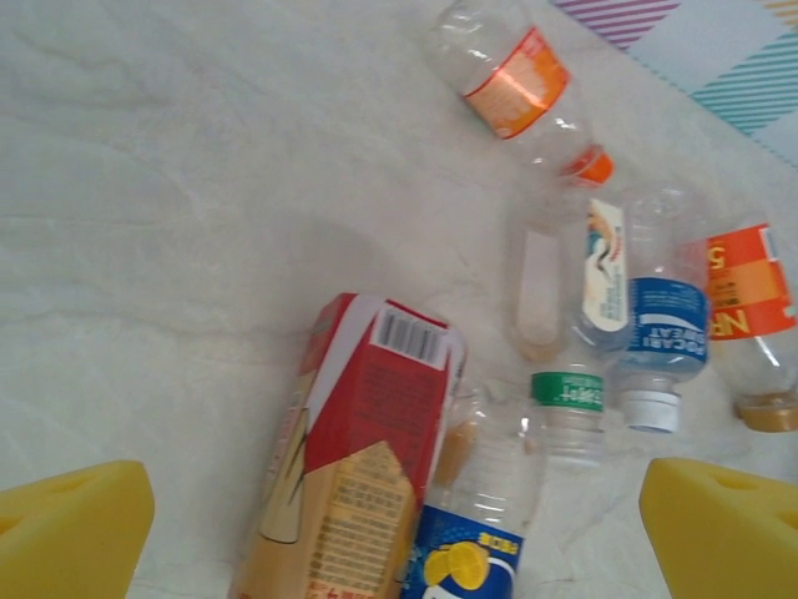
**Question:** How far back from the lens is the red-labelled bottle at x=748, y=290? Reply in plain English.
**Answer:** About 338 mm from the camera.

**Question:** How far do I need to slide sideways to line up with the red-labelled bottle at x=748, y=290? Reply in plain English.
**Answer:** Should be 249 mm to the right.

